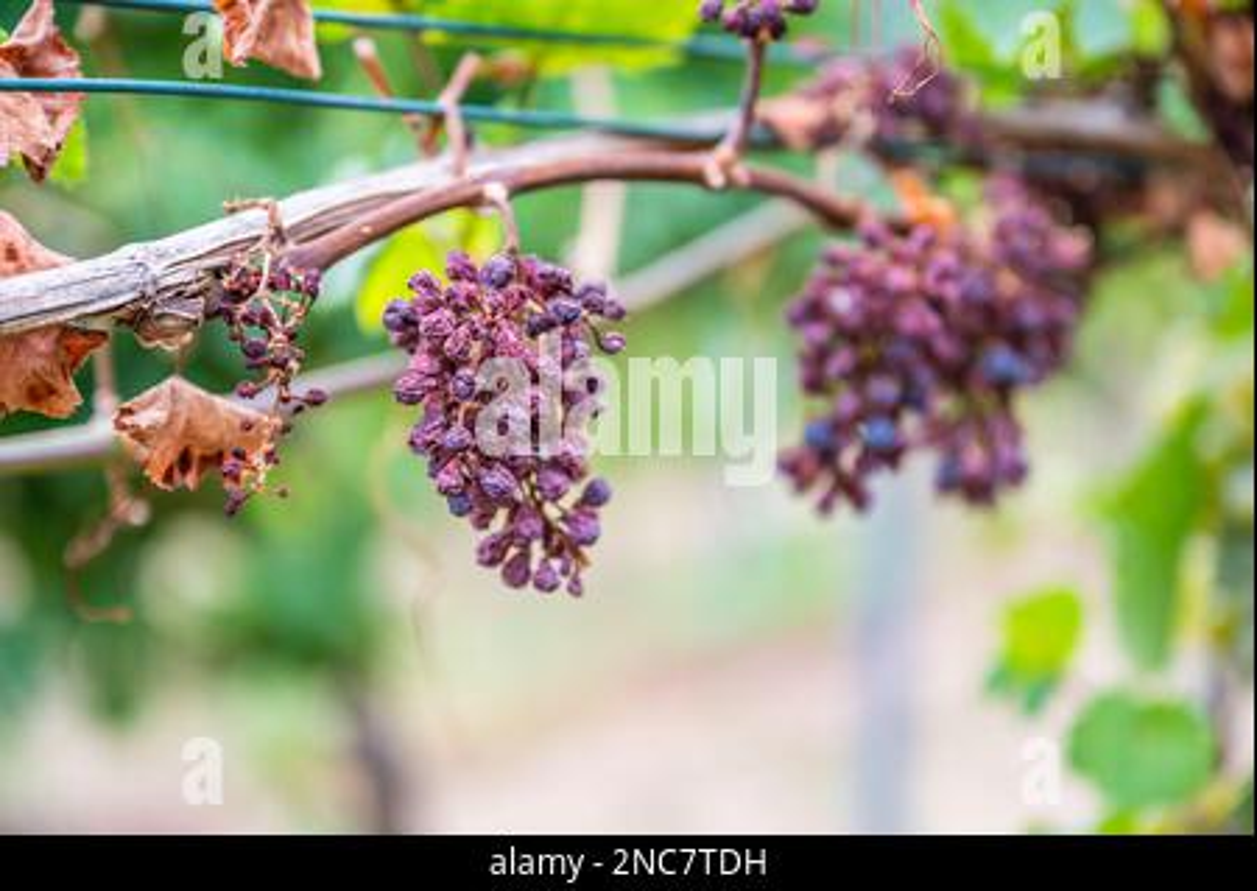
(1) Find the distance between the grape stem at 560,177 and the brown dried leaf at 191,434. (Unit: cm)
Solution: about 19.5 cm
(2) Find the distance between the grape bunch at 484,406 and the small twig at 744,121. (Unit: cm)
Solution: about 23.1 cm
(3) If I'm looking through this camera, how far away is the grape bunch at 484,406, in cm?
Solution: about 84.9 cm
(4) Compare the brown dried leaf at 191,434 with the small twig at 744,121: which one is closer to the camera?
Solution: the brown dried leaf
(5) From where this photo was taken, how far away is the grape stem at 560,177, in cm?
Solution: about 97.7 cm
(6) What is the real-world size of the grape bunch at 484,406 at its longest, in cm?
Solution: about 11.7 cm
